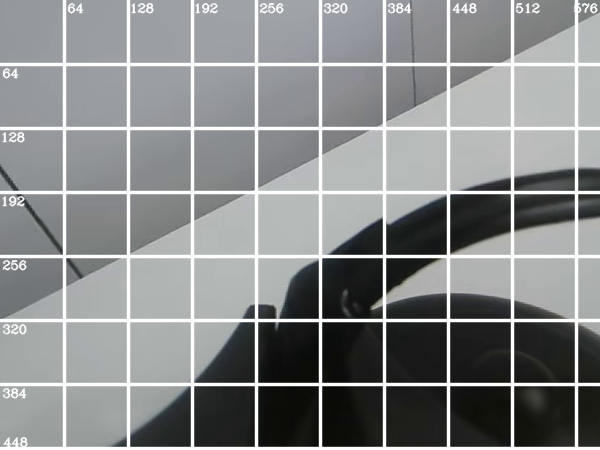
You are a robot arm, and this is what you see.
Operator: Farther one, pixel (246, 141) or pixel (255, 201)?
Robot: Pixel (246, 141)
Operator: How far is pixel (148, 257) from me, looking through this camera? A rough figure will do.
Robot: Roughly 43 centimeters
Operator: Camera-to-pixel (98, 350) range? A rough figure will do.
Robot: Roughly 37 centimeters
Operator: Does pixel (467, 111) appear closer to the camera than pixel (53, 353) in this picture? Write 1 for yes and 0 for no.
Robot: 0
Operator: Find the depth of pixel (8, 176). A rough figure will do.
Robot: Roughly 46 centimeters
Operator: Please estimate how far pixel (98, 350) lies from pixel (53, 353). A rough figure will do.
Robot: Roughly 3 centimeters
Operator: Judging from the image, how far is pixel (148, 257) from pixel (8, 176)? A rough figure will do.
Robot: Roughly 13 centimeters
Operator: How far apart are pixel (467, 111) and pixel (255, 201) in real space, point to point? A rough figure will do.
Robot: Roughly 18 centimeters
